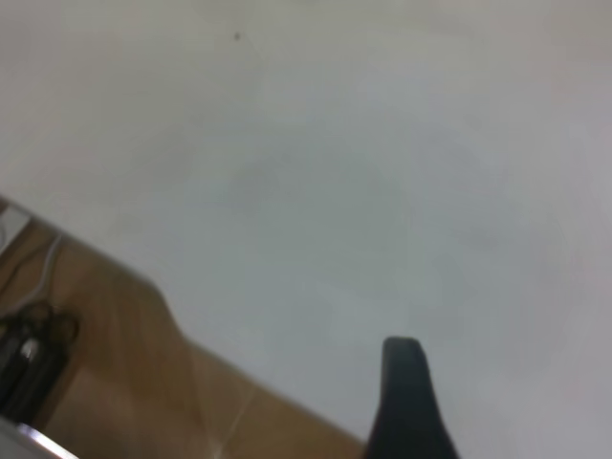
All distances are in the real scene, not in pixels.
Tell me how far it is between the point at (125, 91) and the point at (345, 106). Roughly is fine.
My estimate is 20cm.

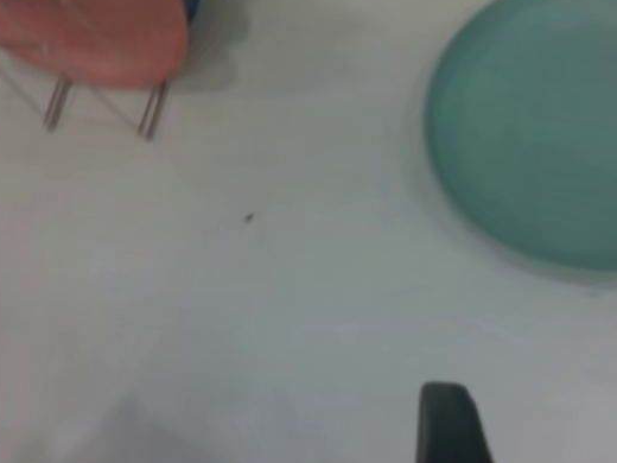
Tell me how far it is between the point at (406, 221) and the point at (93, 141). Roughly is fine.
My estimate is 24cm.

